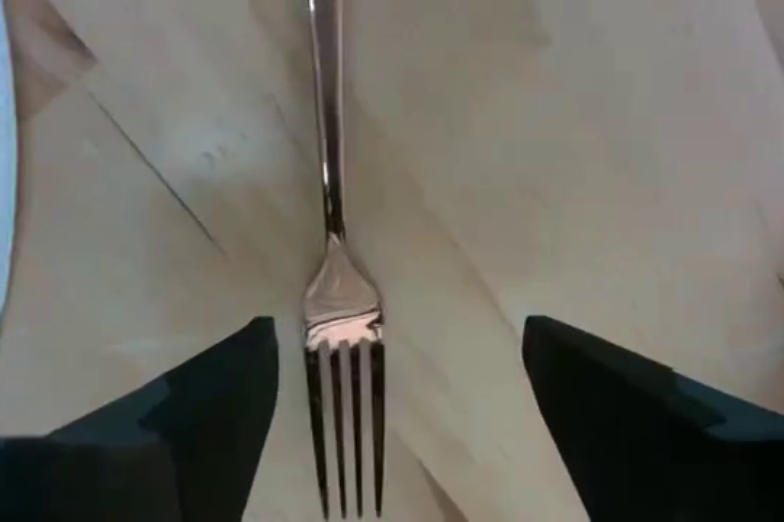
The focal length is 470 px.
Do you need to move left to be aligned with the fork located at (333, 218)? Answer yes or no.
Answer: Yes.
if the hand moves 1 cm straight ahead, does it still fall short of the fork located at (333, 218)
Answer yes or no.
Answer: Yes.
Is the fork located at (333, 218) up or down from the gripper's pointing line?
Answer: Up.
